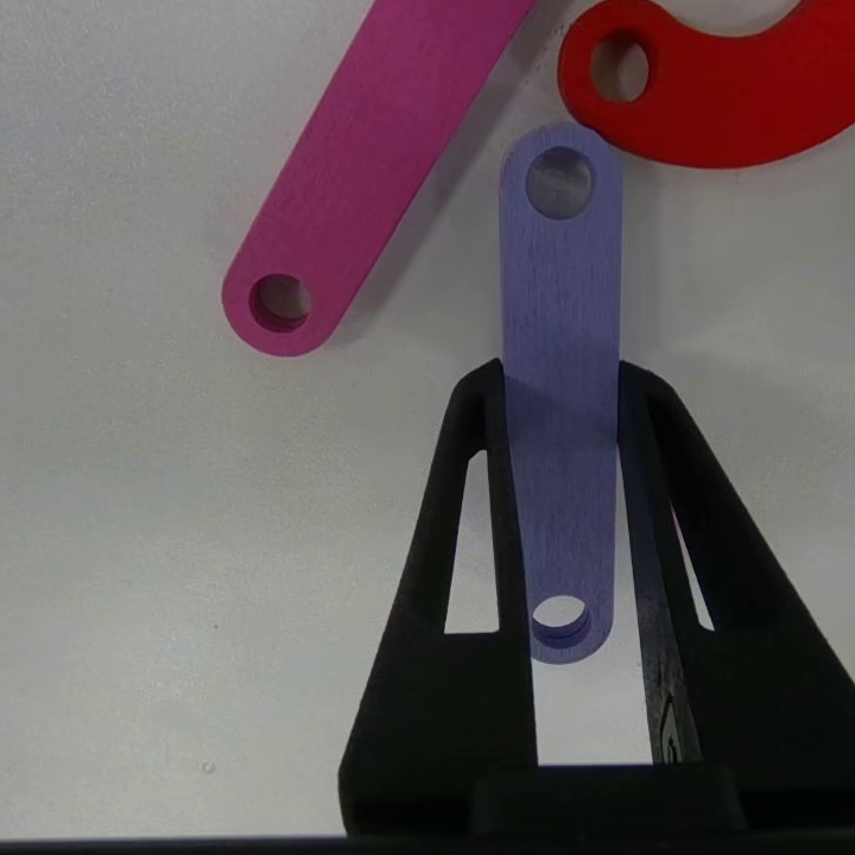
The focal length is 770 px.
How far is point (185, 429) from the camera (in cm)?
12.9
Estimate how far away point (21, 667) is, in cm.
14.4
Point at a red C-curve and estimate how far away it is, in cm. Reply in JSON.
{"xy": [753, 83], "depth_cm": 11.3}
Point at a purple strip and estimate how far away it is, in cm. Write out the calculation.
Position in the image: (561, 296)
Edge pixels: (561, 122), (561, 664)
Span in the image = 664 − 122 = 542 px
Actual span ≈ 8.5 cm
Depth = focal length × actual span ÷ span in the image = 770 × 8.5 ÷ 542 = 12.1 cm
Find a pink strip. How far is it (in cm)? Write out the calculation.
Position in the image: (373, 165)
Edge pixels: (309, 121), (418, 188)
Span in the image = √((418 − 309)² + (188 − 121)²) = 128 px
Actual span ≈ 1.8 cm
Depth = focal length × actual span ÷ span in the image = 770 × 1.8 ÷ 128 = 10.8 cm
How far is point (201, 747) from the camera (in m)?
0.154
